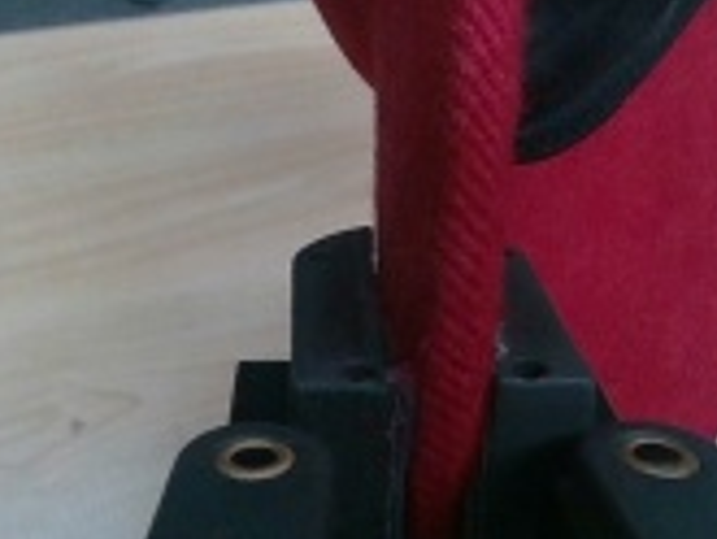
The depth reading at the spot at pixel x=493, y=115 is 0.080 meters.
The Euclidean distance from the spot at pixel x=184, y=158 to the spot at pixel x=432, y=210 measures 0.306 meters.
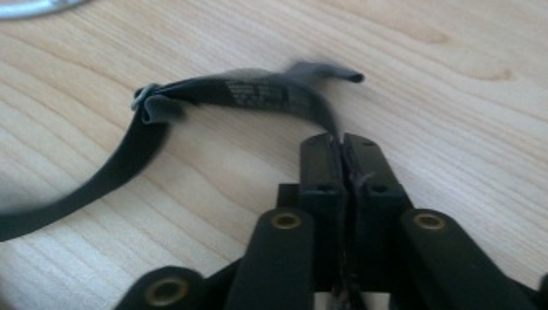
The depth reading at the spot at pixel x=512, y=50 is 0.161 meters.
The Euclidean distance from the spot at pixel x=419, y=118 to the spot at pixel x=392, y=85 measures 0.019 meters.
